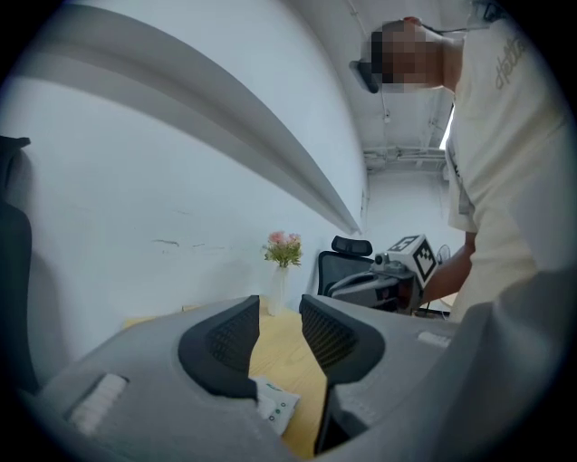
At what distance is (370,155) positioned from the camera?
2.54 m

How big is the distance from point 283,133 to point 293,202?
421mm

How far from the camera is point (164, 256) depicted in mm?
323

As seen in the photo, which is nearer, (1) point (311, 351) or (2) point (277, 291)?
(1) point (311, 351)

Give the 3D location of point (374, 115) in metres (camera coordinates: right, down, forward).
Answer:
(1.368, -1.821, 1.559)

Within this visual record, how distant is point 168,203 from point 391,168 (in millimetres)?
4166

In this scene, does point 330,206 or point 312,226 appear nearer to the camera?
point 312,226

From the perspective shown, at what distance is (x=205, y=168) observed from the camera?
0.40m

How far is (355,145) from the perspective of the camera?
1.72 meters

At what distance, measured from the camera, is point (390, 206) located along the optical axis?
2.84 meters

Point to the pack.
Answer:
[274, 404]

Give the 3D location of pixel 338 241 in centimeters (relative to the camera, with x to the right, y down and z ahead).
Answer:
(44.7, 9.4, 118.7)

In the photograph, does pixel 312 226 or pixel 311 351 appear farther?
pixel 312 226

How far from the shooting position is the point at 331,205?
137.9 cm

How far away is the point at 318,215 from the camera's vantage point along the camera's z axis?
1.18 meters

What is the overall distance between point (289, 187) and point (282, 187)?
0.07m

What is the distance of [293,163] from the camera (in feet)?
2.40

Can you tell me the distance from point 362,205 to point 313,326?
3.01 m
